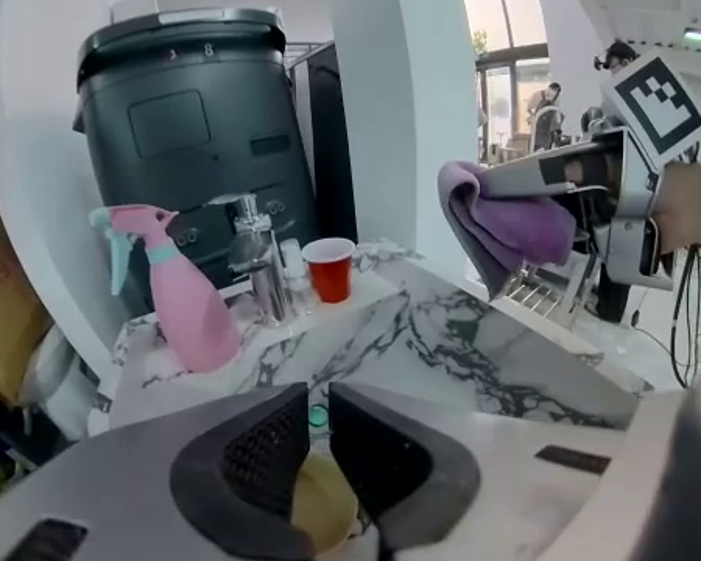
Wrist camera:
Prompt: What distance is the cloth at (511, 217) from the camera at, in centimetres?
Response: Maybe 16.9 cm.

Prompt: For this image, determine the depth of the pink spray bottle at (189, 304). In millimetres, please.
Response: 204 mm from the camera.

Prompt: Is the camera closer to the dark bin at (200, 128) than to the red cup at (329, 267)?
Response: no

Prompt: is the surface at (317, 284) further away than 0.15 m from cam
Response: yes

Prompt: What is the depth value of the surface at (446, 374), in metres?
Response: 0.347 m from the camera.

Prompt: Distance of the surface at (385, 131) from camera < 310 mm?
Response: no

